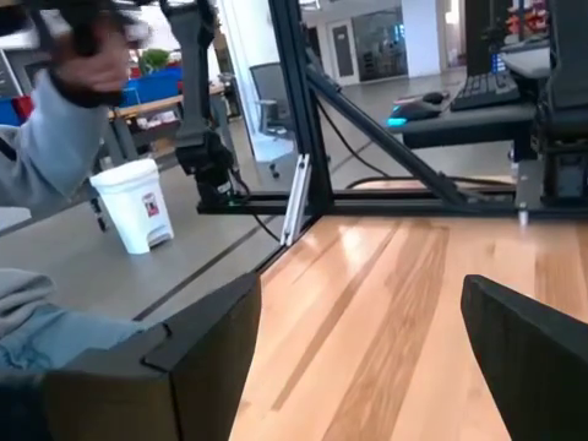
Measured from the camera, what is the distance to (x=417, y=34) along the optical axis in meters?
4.499

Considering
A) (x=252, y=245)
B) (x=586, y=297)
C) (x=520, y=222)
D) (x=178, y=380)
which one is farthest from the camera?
(x=252, y=245)

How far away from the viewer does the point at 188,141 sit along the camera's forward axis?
2.488 feet

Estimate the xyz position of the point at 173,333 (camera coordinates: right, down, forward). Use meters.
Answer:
(-0.021, 0.020, 0.072)

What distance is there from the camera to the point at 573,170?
0.470 m

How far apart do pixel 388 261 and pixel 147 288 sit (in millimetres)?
2240

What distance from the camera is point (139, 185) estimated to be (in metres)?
2.906

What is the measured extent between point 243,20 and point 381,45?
1.705 m

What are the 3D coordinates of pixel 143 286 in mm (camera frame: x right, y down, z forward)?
(-906, 399, 2494)

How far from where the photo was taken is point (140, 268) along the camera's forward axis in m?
2.766

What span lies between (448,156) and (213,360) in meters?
0.925

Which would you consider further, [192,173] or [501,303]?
[192,173]

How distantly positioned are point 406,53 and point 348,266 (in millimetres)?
4762

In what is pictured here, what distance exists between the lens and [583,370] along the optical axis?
5.9cm

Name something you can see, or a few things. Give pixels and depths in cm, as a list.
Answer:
- white paper cup (137, 205): 292.5 cm

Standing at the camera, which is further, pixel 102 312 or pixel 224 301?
pixel 102 312

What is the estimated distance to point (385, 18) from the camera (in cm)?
451.4

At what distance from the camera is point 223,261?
2615 mm
